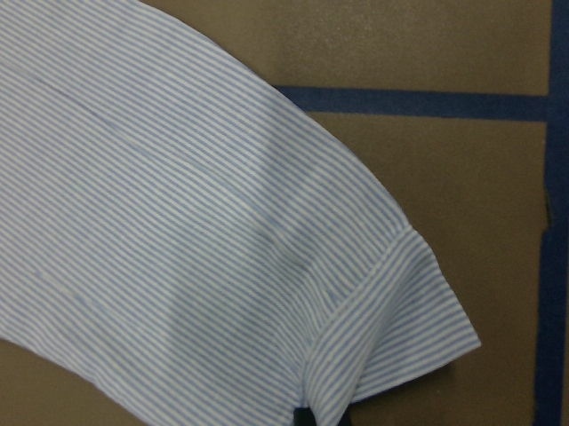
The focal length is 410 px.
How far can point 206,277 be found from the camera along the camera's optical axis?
15.6 cm

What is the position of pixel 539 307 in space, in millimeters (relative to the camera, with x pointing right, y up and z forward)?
(92, -35, 148)

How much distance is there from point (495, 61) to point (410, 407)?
0.439 ft

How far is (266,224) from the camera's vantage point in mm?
155

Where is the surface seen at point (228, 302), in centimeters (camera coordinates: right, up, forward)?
(-2.2, -3.4, 15.4)

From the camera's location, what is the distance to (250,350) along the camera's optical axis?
15.2 cm

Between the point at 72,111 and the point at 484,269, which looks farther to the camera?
the point at 72,111

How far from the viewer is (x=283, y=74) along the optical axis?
16.4 cm

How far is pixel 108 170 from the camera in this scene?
0.17m

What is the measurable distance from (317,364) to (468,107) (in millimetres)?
110

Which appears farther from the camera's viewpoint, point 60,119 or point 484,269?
point 60,119

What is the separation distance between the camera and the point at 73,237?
0.17 metres

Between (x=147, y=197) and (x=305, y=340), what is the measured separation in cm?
8.2

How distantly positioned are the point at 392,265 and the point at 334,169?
41 mm

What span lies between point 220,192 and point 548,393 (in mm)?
140

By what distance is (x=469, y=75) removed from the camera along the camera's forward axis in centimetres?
15.7

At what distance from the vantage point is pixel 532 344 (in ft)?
0.48

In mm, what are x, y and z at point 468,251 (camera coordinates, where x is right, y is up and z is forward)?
(67, -15, 152)

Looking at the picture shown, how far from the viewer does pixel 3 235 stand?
0.17 meters

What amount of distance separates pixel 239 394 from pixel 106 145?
0.11m
